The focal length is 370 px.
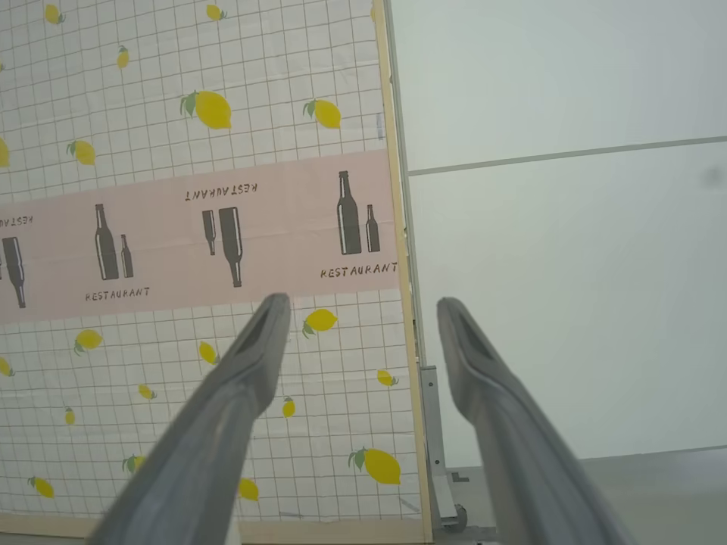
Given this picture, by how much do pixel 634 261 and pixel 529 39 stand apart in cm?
62.9

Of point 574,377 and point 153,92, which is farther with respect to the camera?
point 574,377

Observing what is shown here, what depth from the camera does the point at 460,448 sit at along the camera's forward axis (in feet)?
3.368

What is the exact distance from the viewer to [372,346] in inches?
33.55

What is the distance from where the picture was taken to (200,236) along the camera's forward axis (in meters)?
0.862

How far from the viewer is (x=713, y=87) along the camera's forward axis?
36.56 inches

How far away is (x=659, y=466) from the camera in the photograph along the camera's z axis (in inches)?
39.47

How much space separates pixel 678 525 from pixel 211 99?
1465 mm

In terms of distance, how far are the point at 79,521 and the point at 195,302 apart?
2.350ft

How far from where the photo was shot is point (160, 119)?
0.849m

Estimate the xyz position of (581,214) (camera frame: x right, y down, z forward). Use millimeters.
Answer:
(559, -149, 972)

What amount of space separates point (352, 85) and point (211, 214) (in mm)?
433

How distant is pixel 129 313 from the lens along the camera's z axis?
88.8cm

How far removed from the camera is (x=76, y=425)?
93.1 centimetres

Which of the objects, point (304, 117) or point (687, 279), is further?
point (687, 279)

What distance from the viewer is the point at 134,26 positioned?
2.748ft

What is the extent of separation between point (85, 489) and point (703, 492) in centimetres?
160.7

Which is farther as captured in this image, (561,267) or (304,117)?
(561,267)

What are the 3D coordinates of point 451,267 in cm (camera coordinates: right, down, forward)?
(23.5, -1.3, 100.4)

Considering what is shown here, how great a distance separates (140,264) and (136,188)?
0.182m

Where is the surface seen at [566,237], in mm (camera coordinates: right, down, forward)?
(525, -91, 979)
